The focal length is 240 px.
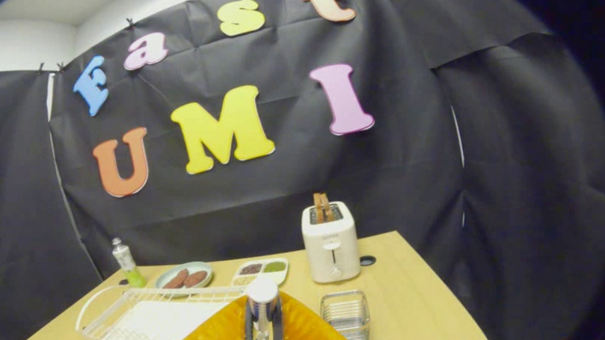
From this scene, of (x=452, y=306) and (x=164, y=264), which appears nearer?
(x=452, y=306)

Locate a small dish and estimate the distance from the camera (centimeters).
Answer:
(185, 276), 61.9 centimeters

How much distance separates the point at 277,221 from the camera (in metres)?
0.846

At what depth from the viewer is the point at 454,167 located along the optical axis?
0.839 m

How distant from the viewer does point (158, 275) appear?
66.4cm

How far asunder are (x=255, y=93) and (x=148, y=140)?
1.563 ft

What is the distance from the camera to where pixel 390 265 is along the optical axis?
0.528 meters

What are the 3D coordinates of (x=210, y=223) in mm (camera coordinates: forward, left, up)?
(836, 343, -228)

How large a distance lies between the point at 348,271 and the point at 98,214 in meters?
1.089

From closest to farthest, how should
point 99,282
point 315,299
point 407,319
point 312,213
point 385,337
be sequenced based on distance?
point 385,337
point 407,319
point 315,299
point 312,213
point 99,282

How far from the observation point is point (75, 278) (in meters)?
0.603

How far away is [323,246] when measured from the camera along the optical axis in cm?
50.7

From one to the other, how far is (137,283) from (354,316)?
2.276 feet

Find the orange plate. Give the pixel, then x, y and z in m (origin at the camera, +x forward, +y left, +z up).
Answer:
[213,337], at (0.074, 0.036, -0.083)

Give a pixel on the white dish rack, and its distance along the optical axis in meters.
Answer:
(137, 319), 0.384 meters

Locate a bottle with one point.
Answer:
[127, 264]

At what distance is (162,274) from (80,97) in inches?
43.00

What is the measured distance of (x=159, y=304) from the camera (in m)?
0.460

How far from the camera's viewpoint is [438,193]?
2.794ft

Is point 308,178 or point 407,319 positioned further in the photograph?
point 308,178

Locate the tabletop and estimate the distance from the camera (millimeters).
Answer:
(430,330), 273 millimeters

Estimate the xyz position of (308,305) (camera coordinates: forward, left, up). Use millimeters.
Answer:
(438, -24, -326)

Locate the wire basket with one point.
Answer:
(345, 315)
